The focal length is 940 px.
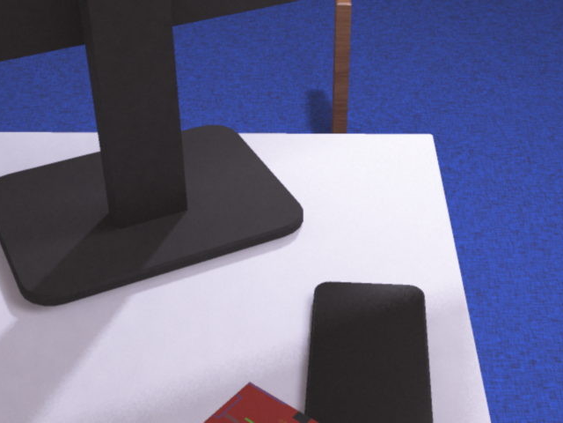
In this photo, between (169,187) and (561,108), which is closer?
(169,187)

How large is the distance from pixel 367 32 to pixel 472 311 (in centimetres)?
125.6

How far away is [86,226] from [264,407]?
0.288m

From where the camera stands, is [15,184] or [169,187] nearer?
[169,187]

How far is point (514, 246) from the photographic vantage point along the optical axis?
1.970 metres

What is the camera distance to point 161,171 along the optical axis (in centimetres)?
69.7

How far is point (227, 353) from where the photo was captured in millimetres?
614

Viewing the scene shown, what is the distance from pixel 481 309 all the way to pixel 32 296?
4.244ft

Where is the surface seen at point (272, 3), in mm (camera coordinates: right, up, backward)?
(-7, 153, -695)

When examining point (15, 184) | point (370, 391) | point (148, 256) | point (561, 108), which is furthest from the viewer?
point (561, 108)

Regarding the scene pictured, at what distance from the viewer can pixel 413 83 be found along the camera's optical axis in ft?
8.394

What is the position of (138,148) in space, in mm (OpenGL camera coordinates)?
(-103, 45, -678)

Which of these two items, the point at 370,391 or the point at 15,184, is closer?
the point at 370,391

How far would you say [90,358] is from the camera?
61.2cm

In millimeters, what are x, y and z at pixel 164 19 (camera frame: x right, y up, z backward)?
(-79, 128, -633)

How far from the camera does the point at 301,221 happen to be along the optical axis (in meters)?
0.721

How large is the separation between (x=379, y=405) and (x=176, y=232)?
0.724ft

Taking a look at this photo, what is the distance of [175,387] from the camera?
590 millimetres

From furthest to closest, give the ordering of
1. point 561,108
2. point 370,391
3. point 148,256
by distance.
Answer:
point 561,108, point 148,256, point 370,391

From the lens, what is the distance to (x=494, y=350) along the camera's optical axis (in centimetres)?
172.0

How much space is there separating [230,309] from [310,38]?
7.293ft

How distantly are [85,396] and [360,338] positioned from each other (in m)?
0.177

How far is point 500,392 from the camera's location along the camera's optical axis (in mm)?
1635
